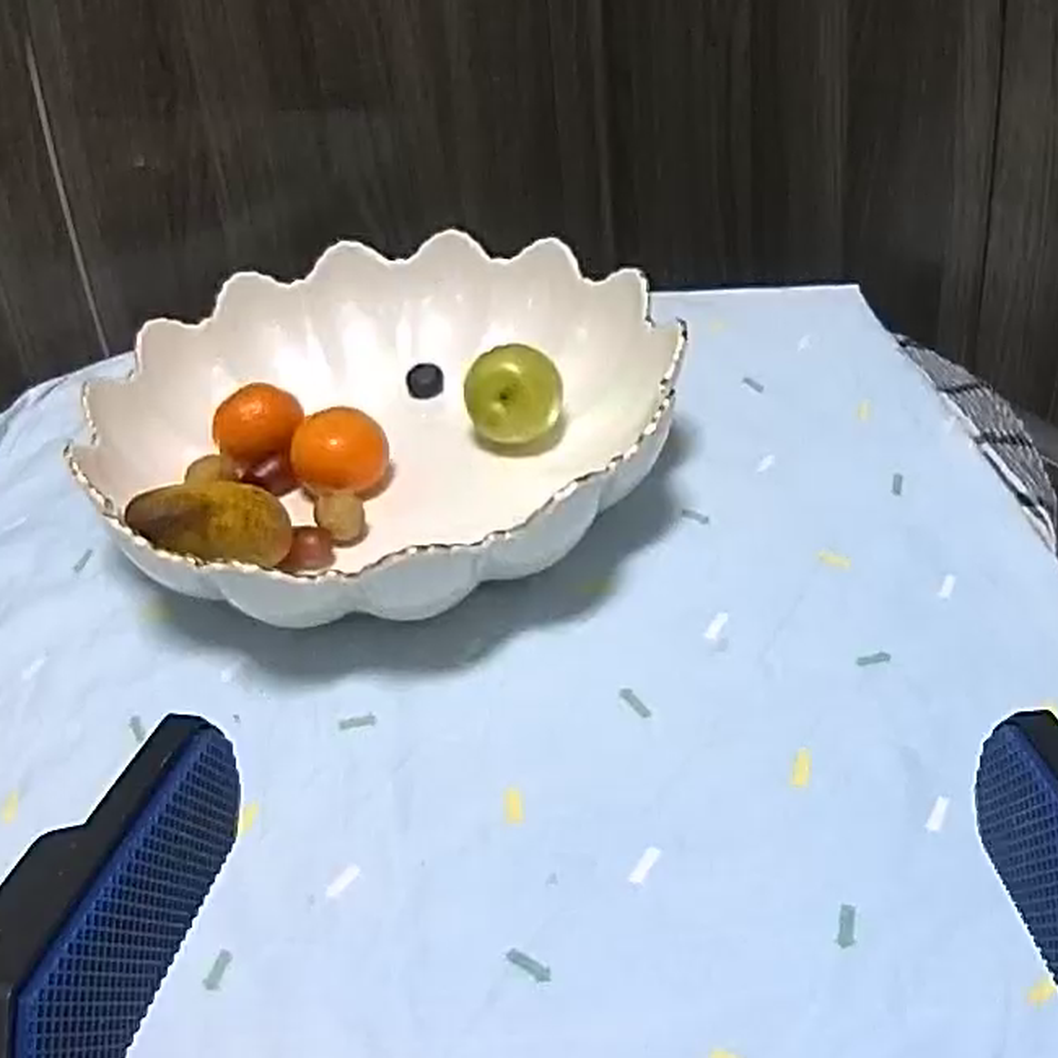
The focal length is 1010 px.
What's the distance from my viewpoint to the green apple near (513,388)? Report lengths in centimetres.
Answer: Approximately 46.4 cm
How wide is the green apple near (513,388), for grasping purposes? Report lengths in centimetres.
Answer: Approximately 4.7 cm
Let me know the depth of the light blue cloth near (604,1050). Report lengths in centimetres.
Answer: Approximately 24.0 cm
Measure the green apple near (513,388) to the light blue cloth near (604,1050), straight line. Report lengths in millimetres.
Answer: Approximately 298 mm
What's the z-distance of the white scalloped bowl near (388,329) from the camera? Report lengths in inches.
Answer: Approximately 21.7 in
